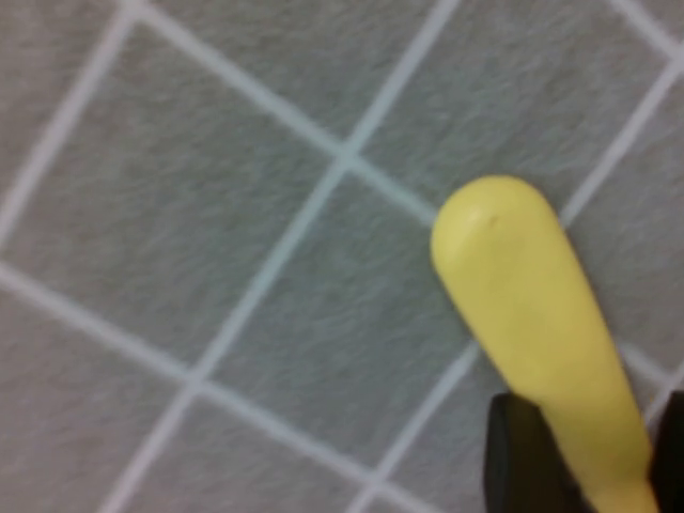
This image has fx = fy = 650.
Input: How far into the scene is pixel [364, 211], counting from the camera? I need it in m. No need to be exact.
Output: About 0.11 meters.
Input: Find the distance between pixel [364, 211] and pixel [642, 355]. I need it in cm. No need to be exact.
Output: Roughly 6 centimeters.
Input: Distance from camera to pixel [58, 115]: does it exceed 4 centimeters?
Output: yes
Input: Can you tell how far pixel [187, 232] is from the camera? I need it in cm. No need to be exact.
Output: Around 11 centimeters.
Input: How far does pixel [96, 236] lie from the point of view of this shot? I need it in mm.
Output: About 106 millimeters from the camera.
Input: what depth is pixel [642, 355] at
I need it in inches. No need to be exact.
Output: About 5 inches.
